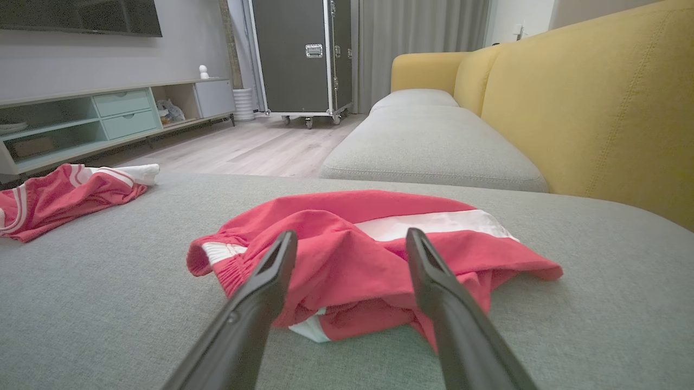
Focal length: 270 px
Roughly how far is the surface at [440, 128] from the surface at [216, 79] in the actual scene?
2607 mm
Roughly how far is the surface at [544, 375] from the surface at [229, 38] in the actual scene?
3824 mm
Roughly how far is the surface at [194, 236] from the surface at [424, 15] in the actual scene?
3733 mm
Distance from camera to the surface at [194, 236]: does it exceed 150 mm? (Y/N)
Y
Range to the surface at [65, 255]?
302 mm
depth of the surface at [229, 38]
2987 mm
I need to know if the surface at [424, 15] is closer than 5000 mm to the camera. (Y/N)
Y
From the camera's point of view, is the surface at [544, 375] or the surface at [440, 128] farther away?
The surface at [440, 128]
